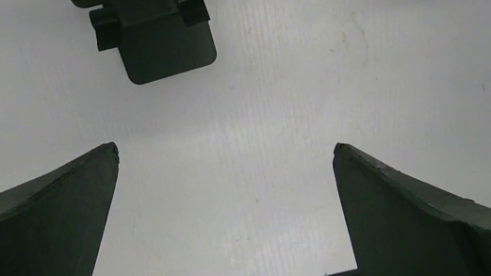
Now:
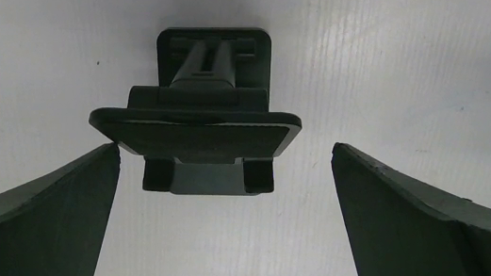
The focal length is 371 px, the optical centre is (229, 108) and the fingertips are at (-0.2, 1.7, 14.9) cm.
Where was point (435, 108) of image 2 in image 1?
out of view
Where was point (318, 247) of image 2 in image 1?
[275, 110]
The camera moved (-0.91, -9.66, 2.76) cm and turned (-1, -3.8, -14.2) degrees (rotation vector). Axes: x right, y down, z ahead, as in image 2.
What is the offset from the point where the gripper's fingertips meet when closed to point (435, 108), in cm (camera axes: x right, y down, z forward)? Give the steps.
Same point in image 1: out of view, so can't triangulate
Depth ~ 24.0 cm
Right of the camera ~ 13.5 cm
Down from the camera ~ 0.0 cm
Offset = (right, down, depth) - fingertips = (13.5, 0.0, 24.0) - (-0.2, 1.7, 14.9) = (13.7, -1.7, 9.1) cm
Would the fingertips close on that exact spot? no
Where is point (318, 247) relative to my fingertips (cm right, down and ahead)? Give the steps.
Same point in image 1: (275, 110)
Lens distortion: small
Without the rotation = (275, 110) rotated by (1, 3.8, 14.2) degrees = (299, 118)
Disparity in y = 118 - 247 = -129 px
Pixels from centre = 118 - 108 = 10 px
Depth = (focal length * move down - pixels from centre * move ahead) / disparity = (371 * (-9.66) - 10 * 2.76) / (-129) = (-3583.86 - 27.6) / (-129) = -3611.46 / (-129) = 28.0 cm
Right of the camera = (x - centre x) * depth / focal length = (318 - 229) * 28.0 / 371 = 6.7 cm
Down from the camera = (y - centre y) * depth / focal length = (247 - 108) * 28.0 / 371 = 10.5 cm
Offset = (right, down, depth) - fingertips = (6.7, 10.5, 28.0) - (-0.2, 1.7, 14.9) = (6.9, 8.8, 13.1) cm
Would the fingertips close on that exact spot? no
